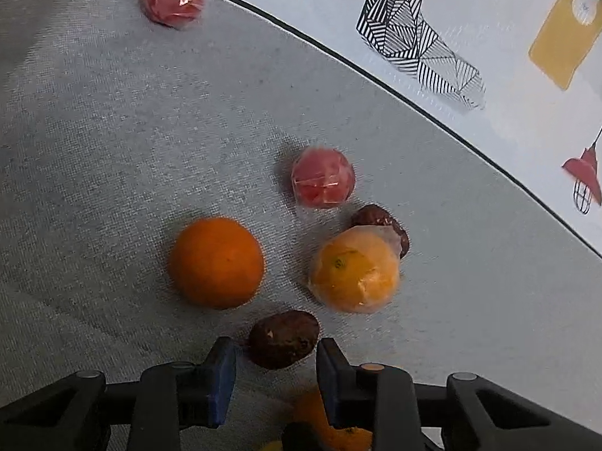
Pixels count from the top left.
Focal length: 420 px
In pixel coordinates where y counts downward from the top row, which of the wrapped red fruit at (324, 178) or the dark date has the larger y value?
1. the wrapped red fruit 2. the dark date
2
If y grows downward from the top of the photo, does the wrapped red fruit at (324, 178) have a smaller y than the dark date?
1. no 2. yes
2
